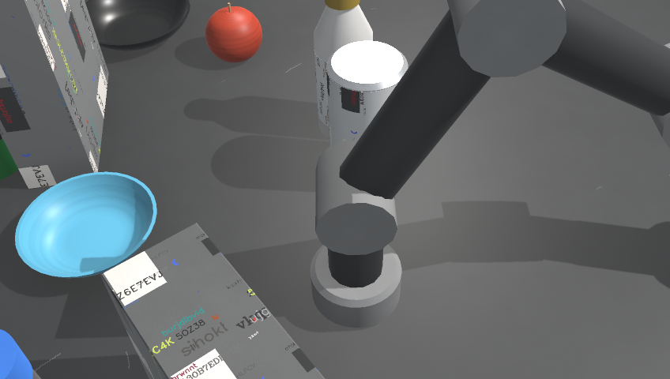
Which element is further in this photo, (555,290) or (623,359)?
(555,290)

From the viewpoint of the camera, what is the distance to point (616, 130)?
660 mm

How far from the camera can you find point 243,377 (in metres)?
0.331

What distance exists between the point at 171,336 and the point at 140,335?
0.053 feet

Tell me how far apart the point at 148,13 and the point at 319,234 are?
1.639ft

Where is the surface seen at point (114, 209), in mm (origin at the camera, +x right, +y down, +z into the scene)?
(-195, 18, 601)

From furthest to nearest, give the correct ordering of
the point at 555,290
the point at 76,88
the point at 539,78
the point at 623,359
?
the point at 539,78
the point at 76,88
the point at 555,290
the point at 623,359

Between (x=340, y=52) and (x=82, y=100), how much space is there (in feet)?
0.811

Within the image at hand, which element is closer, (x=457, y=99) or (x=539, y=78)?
(x=457, y=99)

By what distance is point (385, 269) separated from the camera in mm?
510

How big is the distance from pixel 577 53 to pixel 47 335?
0.426 metres

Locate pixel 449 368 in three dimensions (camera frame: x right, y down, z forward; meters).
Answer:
(0.083, 0.130, 0.491)

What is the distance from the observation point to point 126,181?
0.600 metres

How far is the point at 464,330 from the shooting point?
0.512 m

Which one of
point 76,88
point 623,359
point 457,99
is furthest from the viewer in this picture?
point 76,88

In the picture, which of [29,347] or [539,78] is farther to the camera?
[539,78]

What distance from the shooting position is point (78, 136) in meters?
0.594

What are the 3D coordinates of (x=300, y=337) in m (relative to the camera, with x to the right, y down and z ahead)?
(-0.026, 0.112, 0.512)

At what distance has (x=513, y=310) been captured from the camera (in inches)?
20.59

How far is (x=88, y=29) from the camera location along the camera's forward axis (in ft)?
2.233

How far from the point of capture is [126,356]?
506 mm

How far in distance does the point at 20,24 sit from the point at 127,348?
0.257 meters
